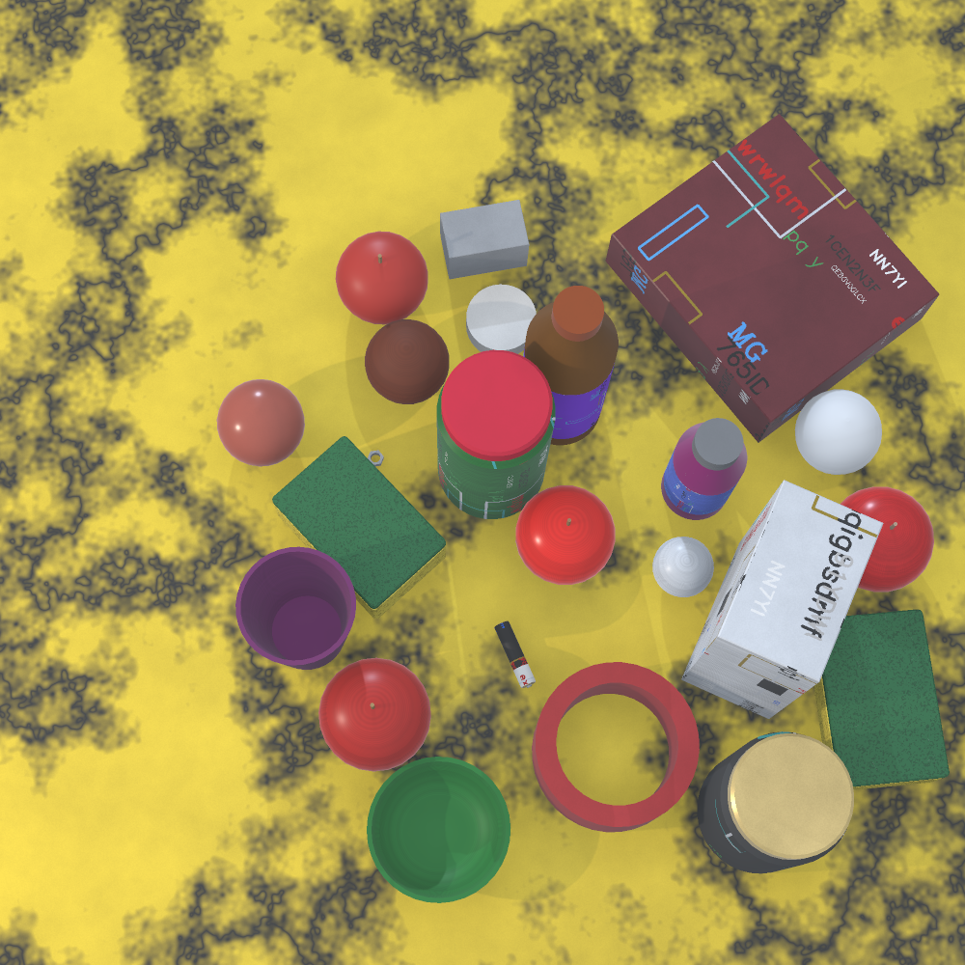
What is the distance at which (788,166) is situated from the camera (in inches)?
46.64

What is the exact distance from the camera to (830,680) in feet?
3.630

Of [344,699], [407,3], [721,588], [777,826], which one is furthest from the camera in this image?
[407,3]

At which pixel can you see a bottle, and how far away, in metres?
(574, 358), 1.038 metres

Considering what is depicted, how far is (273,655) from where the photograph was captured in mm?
1063

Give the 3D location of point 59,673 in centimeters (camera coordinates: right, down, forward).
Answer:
(-27.6, 12.4, 113.4)

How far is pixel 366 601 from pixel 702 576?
217 millimetres

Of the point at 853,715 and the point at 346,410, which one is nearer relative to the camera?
the point at 853,715

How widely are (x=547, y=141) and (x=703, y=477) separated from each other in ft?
0.979

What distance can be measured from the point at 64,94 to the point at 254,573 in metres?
0.408

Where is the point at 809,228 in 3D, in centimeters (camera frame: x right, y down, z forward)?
(22.0, -17.1, 117.3)

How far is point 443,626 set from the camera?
1146 millimetres

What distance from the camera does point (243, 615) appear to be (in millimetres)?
1065

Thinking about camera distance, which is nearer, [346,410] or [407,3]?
[346,410]

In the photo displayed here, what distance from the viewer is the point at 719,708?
3.726 ft

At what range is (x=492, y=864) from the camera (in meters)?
1.086

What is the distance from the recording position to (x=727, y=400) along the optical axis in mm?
1183

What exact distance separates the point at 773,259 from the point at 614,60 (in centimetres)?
20.6

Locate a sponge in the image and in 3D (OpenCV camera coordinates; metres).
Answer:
(882, 702), at (0.254, 0.139, 1.104)
